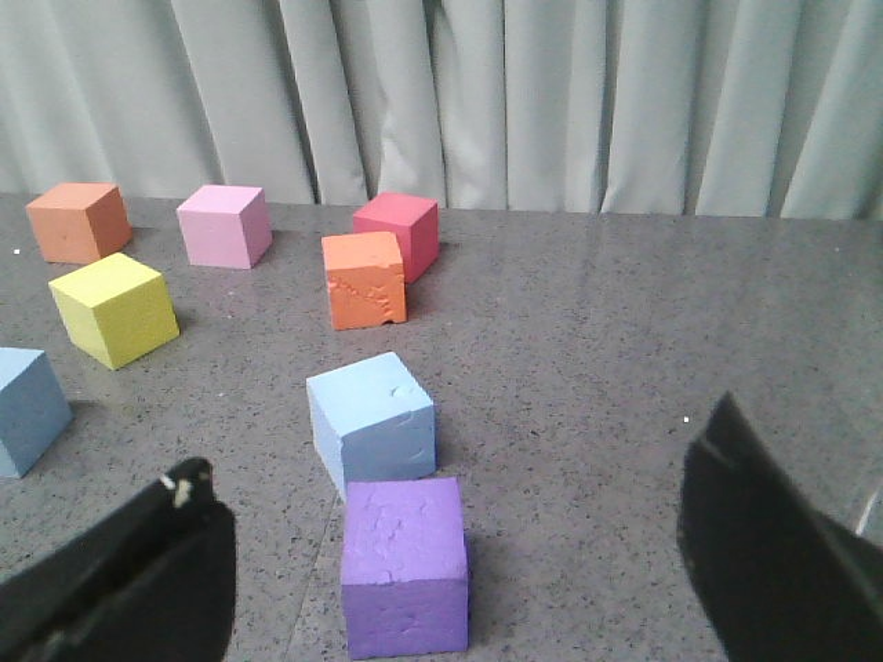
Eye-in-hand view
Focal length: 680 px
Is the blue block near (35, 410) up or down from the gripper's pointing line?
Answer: down
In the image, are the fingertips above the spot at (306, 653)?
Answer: yes
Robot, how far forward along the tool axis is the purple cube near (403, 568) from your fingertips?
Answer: approx. 15.5 centimetres
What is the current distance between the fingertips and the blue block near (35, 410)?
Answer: approx. 43.1 centimetres
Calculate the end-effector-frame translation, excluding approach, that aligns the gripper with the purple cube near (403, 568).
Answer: left: 2.0 centimetres, down: 14.8 centimetres
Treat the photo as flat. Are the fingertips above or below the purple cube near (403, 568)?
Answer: above
